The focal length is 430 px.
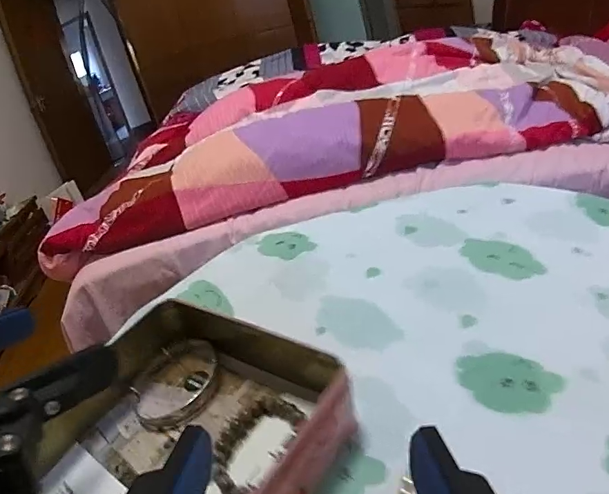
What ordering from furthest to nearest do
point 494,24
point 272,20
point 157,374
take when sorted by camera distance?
point 272,20, point 494,24, point 157,374

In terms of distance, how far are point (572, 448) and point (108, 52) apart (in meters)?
4.908

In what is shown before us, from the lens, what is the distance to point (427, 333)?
0.865 feet

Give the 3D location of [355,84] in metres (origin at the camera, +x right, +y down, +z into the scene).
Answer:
(0.132, -0.434, 1.056)

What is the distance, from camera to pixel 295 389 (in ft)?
0.799

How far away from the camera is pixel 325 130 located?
0.848m

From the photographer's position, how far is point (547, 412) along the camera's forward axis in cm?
19.0

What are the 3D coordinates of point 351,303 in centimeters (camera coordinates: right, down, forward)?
(3.5, 4.1, 30.7)

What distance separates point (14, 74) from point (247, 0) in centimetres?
184.5

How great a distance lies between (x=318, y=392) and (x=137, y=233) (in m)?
0.699

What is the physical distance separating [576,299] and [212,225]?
68.5 centimetres

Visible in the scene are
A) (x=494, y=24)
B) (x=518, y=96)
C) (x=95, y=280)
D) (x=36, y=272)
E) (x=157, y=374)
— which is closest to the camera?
(x=157, y=374)

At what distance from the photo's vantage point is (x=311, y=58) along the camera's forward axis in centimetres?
188.1

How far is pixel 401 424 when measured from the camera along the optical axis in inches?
8.33

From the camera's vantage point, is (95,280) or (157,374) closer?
(157,374)

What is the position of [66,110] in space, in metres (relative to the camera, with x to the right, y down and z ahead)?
(-2.064, -1.309, 3.197)

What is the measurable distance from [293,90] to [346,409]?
998 mm

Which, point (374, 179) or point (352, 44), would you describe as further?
point (352, 44)

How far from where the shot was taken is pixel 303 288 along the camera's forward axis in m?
0.331

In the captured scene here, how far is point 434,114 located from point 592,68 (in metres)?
0.610

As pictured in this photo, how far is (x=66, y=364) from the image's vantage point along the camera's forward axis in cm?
12.9

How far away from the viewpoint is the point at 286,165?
831 millimetres

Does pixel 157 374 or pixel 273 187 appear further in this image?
pixel 273 187
